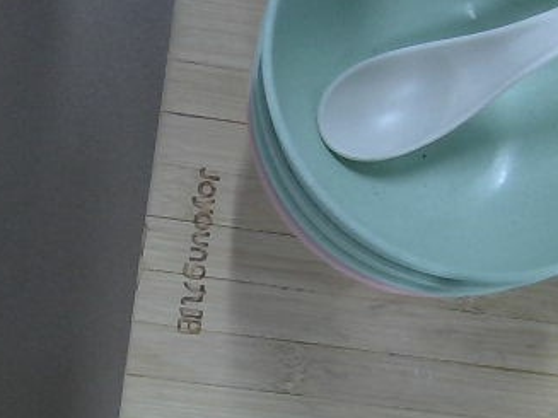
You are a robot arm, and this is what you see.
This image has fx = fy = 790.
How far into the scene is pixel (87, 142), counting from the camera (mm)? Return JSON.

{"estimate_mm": 341}

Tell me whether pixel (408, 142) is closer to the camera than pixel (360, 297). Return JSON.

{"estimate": true}

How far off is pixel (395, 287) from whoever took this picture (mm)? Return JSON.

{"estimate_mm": 272}

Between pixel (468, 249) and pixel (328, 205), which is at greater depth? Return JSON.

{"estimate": "pixel (468, 249)"}

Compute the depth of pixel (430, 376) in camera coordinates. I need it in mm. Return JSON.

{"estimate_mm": 340}

